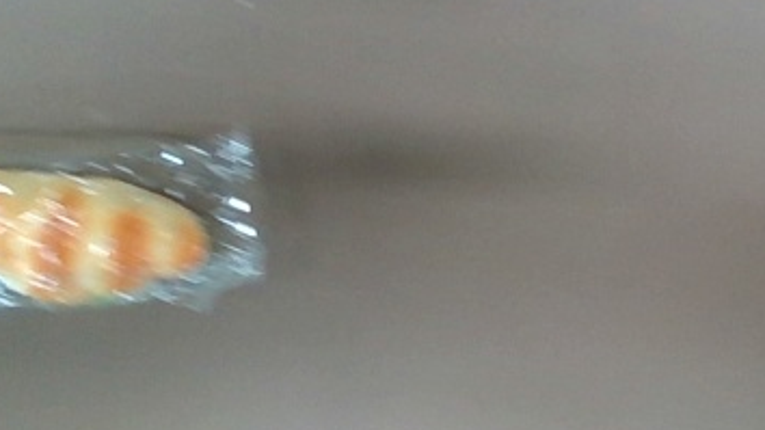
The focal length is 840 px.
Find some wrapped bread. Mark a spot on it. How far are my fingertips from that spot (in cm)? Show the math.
Where the fingertips would meet: pixel (435, 429), depth ≈ 16.3 cm
Wrapped bread: pixel (27, 234), depth ≈ 40.4 cm
Ahead = object depth - fingertip depth = 40.4 - 16.3 = 24.1 cm
Right of the fingertips ≈ -21.6 cm
Down from the fingertips ≈ -1.7 cm
Straight-line distance = √(ahead² + right² + down²) = √(24.1² + (-21.6)² + (-1.7)²) = 32.4 cm
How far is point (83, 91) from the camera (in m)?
0.405
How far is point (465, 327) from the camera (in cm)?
49.3
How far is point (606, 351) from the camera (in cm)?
51.8
